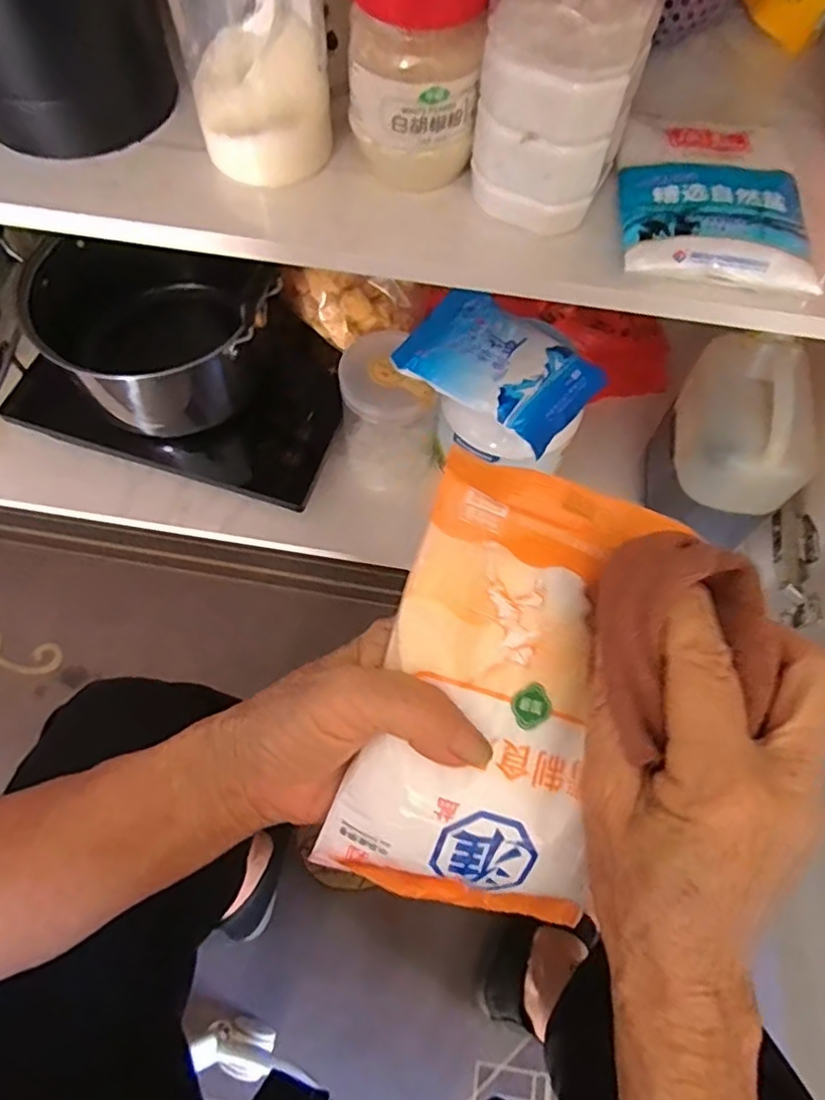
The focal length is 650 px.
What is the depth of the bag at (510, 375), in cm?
58.7
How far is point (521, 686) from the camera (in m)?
0.23
